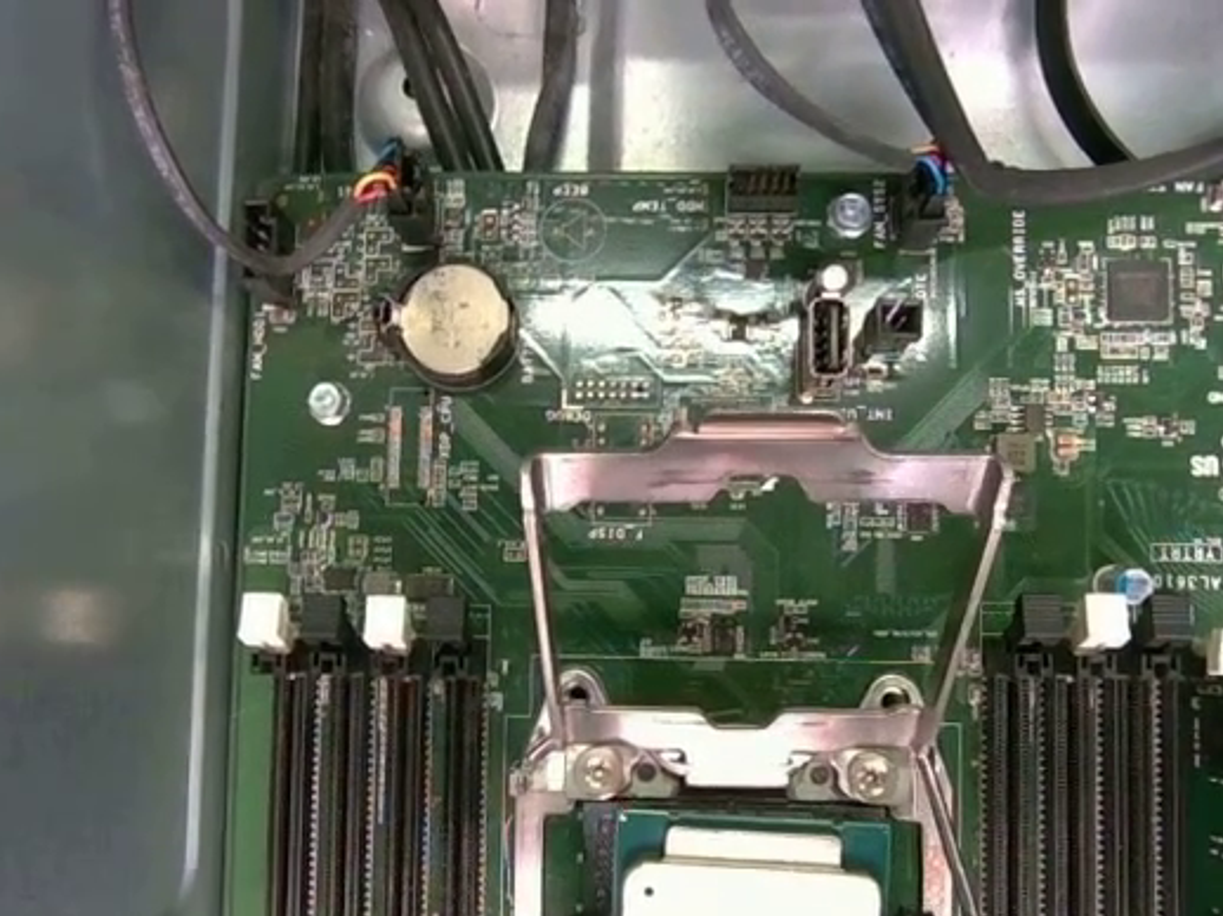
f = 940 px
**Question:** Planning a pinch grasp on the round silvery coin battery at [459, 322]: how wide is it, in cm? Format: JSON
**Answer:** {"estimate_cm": 2.2}

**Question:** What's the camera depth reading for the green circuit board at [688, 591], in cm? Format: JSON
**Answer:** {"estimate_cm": 16.6}

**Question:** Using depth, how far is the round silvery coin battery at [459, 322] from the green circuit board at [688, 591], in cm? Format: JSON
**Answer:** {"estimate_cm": 6.3}

